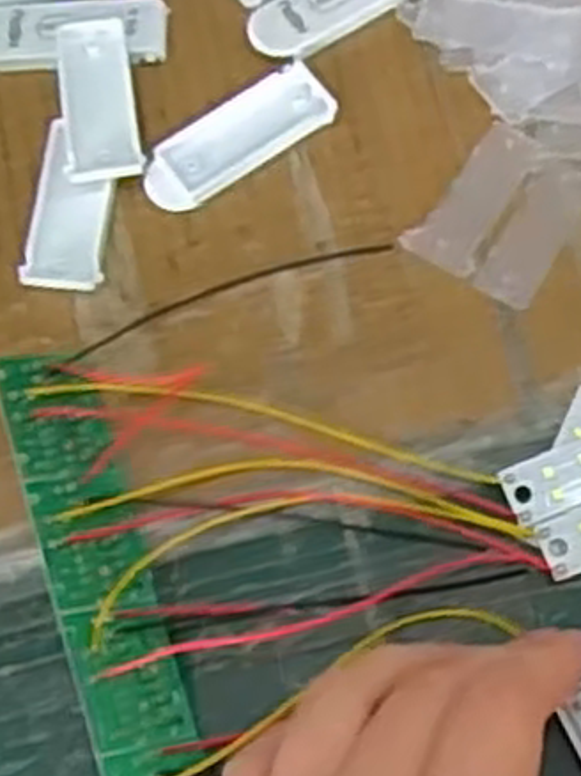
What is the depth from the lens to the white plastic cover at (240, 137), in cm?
35.9
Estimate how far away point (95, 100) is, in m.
0.351
